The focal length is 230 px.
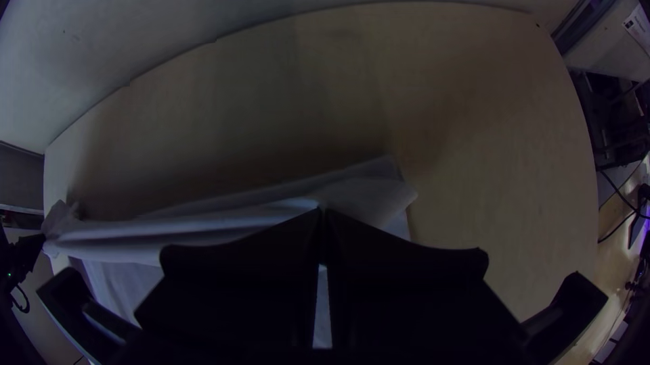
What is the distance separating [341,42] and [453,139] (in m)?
0.132

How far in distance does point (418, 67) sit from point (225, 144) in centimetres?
18.5

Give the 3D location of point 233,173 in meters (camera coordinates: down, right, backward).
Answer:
(0.016, -0.077, -0.189)

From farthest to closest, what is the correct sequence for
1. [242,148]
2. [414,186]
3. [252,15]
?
1. [252,15]
2. [242,148]
3. [414,186]

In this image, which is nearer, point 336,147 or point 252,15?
point 336,147

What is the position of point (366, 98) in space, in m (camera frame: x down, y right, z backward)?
(-0.046, 0.035, -0.186)

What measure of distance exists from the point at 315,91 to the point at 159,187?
0.186m

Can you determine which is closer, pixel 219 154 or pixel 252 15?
pixel 219 154

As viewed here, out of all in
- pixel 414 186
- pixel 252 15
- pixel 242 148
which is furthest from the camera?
pixel 252 15

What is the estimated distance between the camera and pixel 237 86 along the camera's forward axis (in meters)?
0.204

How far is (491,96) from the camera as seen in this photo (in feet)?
0.565

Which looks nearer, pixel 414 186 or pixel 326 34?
pixel 414 186

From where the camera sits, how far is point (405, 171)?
0.563 ft

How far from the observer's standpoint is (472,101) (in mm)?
174

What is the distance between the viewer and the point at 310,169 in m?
0.181

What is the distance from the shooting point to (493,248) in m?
0.149

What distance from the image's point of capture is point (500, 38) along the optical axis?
0.594 ft

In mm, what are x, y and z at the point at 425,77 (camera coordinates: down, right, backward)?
(-68, 89, -183)

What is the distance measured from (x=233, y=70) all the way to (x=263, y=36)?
0.046m

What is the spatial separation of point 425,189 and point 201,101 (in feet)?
0.725

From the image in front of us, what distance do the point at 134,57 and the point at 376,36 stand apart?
308 millimetres

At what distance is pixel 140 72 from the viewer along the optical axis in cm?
24.0

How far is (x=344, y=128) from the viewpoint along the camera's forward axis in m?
0.184
